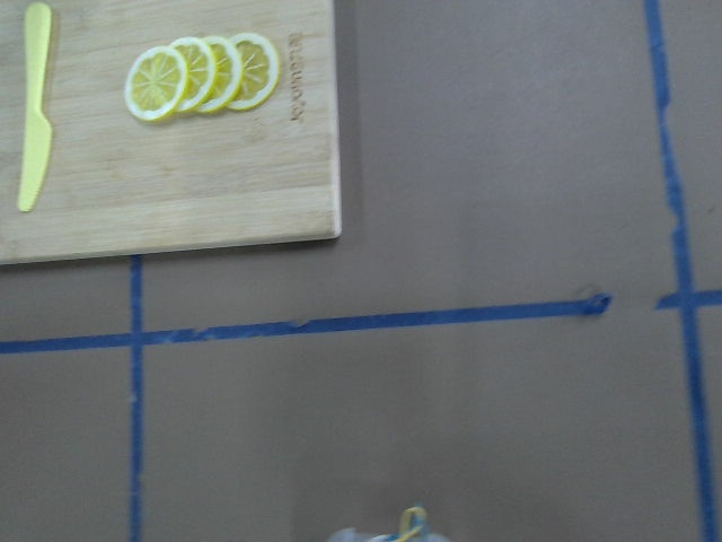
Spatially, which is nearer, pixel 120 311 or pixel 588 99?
pixel 588 99

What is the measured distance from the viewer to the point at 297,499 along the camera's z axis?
1.230 feet

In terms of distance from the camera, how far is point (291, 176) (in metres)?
0.384

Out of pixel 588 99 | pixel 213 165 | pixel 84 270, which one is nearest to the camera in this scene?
pixel 588 99

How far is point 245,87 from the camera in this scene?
39.4cm

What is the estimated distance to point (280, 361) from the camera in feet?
1.270

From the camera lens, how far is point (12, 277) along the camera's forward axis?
1.423ft

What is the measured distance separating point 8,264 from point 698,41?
0.556m

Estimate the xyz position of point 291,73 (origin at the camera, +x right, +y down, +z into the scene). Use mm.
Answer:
(-53, -147, 392)

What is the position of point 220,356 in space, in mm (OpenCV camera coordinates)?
(-108, 66, 396)

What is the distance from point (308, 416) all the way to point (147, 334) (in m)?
0.143

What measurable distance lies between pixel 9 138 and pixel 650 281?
50.6cm

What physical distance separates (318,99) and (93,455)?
12.75 inches

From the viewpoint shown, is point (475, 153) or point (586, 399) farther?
point (475, 153)

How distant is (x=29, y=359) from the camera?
0.423 m

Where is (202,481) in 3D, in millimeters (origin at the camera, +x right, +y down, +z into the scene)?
(-119, 158, 388)

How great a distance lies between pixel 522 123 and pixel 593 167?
0.058 metres

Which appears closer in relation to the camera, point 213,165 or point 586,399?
point 586,399

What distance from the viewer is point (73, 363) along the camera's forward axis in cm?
41.6

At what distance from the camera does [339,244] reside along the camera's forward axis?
1.273 feet

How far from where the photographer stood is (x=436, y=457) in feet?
1.185

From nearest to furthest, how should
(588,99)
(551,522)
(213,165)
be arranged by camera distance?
(551,522)
(588,99)
(213,165)

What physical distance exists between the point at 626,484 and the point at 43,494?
1.413ft
